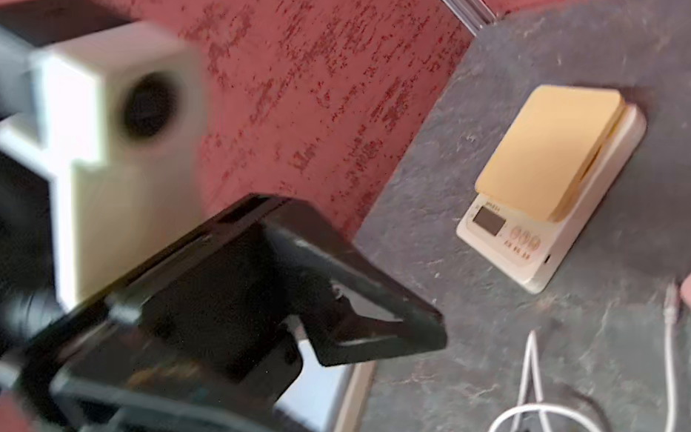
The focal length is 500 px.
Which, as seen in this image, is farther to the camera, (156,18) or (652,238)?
(156,18)

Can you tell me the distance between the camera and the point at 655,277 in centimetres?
30.8

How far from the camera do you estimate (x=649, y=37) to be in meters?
0.43

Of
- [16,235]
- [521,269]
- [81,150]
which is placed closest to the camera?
[81,150]

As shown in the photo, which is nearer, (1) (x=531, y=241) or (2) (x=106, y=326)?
(2) (x=106, y=326)

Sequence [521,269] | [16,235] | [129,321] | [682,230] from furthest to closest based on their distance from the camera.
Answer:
[521,269] > [682,230] > [16,235] > [129,321]

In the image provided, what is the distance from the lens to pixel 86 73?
0.14 m

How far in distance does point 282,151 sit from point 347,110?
0.11 meters

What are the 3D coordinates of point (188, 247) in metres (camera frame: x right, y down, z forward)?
(-0.053, 0.010, 0.202)

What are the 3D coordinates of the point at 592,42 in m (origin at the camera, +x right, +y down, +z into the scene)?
(0.274, -0.181, 0.502)

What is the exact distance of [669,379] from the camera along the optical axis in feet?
0.88

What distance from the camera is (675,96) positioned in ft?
1.20

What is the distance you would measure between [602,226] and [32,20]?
1.190ft

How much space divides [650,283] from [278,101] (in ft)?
1.82

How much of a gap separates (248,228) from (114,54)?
2.90 inches

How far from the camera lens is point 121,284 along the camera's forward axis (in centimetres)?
19.3

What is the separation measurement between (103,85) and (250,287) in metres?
0.09

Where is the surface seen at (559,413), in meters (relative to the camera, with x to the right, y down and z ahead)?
(0.148, 0.128, 0.326)

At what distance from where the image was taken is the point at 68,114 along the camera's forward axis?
0.487ft

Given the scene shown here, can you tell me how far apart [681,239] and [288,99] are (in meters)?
0.56

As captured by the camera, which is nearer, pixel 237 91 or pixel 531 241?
pixel 531 241

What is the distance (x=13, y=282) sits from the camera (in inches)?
9.44

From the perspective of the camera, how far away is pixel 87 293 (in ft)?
0.62
